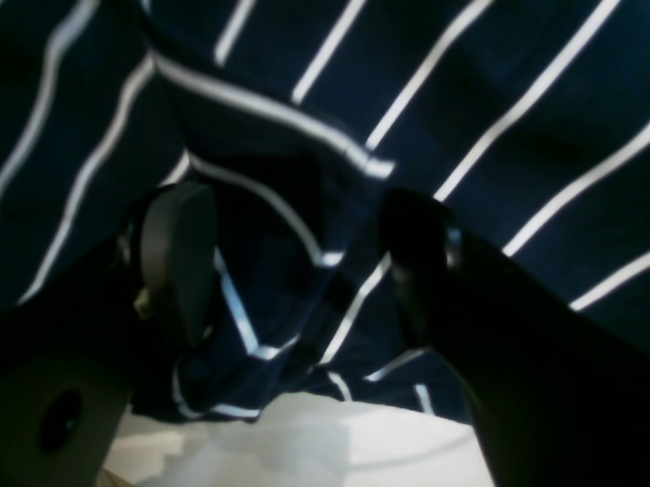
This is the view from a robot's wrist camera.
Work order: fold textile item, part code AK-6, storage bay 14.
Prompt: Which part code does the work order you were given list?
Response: AK-6

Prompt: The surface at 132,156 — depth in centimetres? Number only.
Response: 12.5

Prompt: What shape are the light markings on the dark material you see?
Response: Long, thin lines

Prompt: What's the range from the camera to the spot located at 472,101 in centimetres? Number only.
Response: 11.8

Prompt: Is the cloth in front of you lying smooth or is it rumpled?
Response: The cloth is rumpled, with folds bunched up between the gripper's fingers.

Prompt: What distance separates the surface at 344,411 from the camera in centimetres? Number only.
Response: 15.7

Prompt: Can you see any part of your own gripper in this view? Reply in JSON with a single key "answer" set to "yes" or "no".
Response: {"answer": "yes"}

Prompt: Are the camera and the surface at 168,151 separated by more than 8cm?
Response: yes

